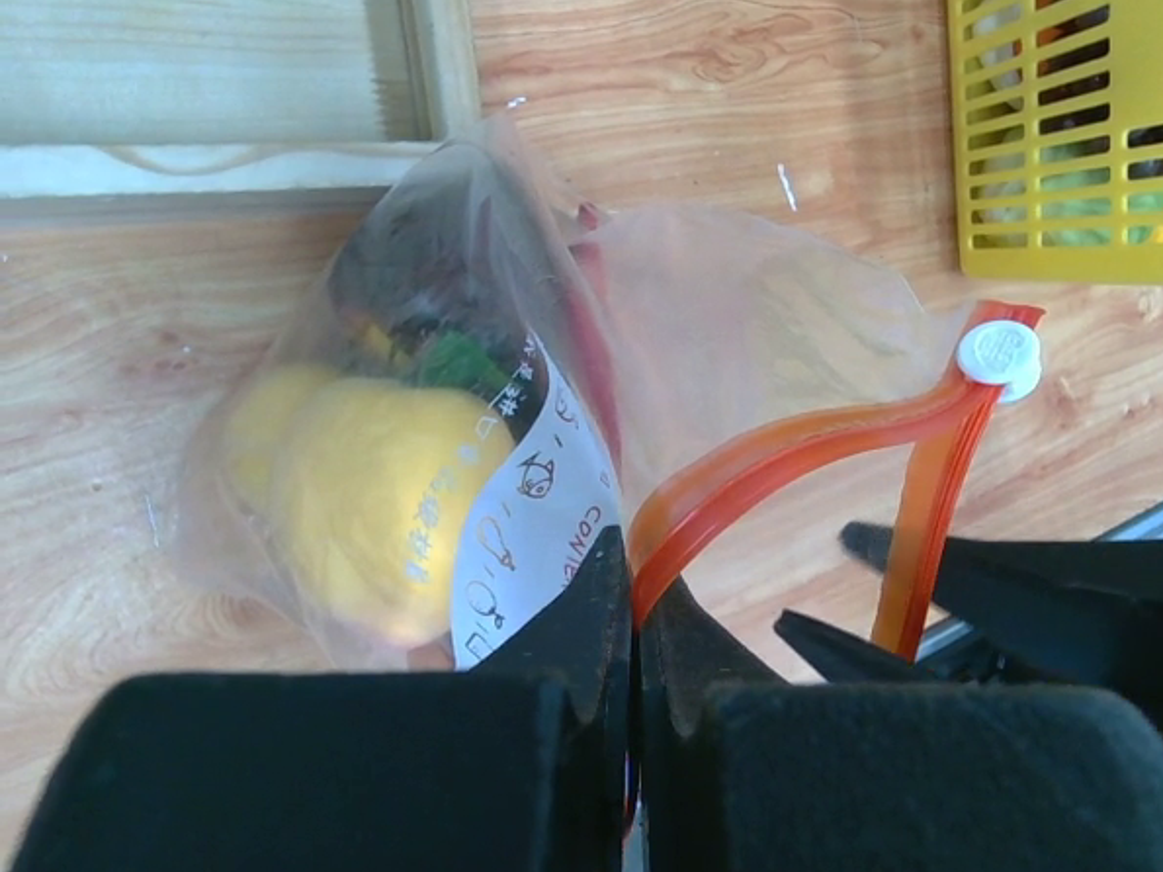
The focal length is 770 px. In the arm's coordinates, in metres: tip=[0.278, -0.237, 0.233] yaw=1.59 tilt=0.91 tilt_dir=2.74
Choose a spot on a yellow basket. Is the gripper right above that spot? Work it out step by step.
Yellow basket: at (1101, 92)
Spot straight below the gripper: (416, 465)
Error right in the image ≈ 0.306 m
Error up in the image ≈ 0.187 m
Image right, in the arm's axes = (cos(yaw), sin(yaw)) = (cos(1.59), sin(1.59)) = (-0.019, 1.000)
Image up, in the arm's axes = (-sin(yaw), cos(yaw)) = (-1.000, -0.019)
Move = error right * image right + error up * image up = 0.306 * (-0.019, 1.000) + 0.187 * (-1.000, -0.019) = (-0.193, 0.302) m
Goal = tip + move = (0.278, -0.237) + (-0.193, 0.302) = (0.085, 0.065) m
Length of the move = sqrt((-0.193)^2 + 0.302^2) = 0.358 m
Lined up (within 0.02 m)? 0.358 >= 0.02, so no
